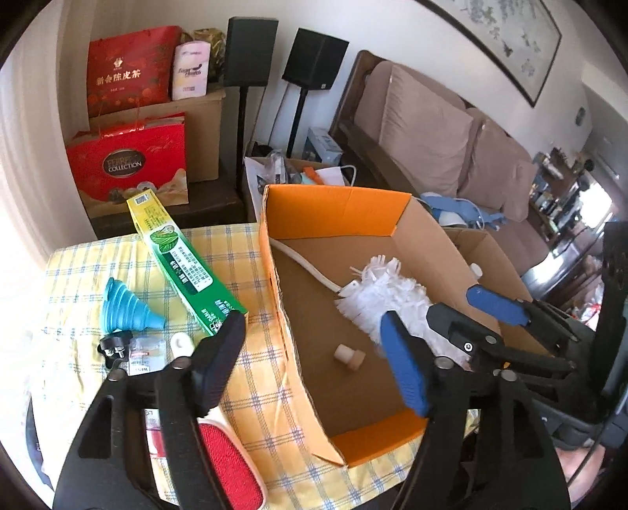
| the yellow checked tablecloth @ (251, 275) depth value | 0.310 m |
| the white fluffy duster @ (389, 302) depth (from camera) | 0.263 m |
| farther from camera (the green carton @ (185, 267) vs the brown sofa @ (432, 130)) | the brown sofa |
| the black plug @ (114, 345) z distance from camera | 0.169 m |
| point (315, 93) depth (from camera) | 0.892 m |
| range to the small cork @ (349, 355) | 0.251 m |
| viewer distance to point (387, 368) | 0.266 m |
